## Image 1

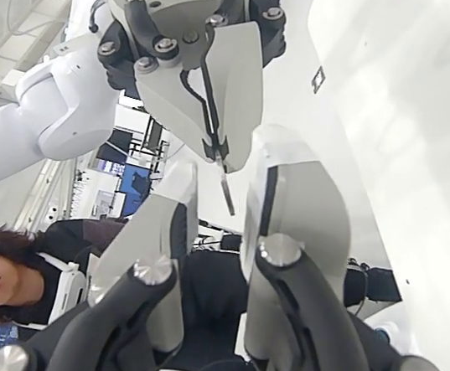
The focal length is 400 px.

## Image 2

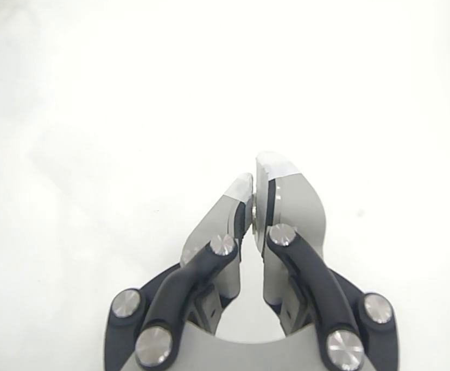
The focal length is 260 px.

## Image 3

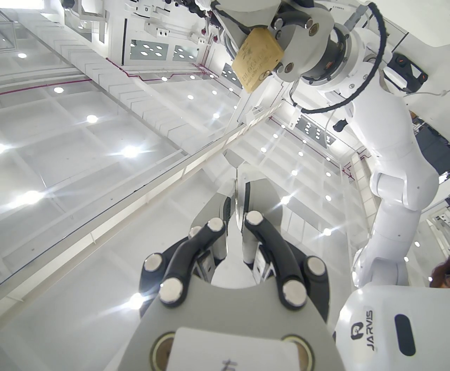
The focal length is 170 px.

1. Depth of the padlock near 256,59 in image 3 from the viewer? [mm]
Roughly 132mm.
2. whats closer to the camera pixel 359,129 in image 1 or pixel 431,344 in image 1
Should be pixel 431,344 in image 1.
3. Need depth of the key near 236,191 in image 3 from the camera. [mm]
Maybe 117mm.
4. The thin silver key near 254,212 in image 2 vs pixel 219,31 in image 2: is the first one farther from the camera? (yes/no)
No
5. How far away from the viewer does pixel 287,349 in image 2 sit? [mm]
Somewhere near 61mm.
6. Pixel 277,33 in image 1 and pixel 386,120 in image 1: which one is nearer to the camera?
It looks like pixel 277,33 in image 1 is nearer.
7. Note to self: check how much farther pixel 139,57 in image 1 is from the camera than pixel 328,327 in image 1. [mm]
Just about 93mm.
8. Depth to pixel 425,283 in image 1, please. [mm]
Pixel 425,283 in image 1 sits about 251mm away.
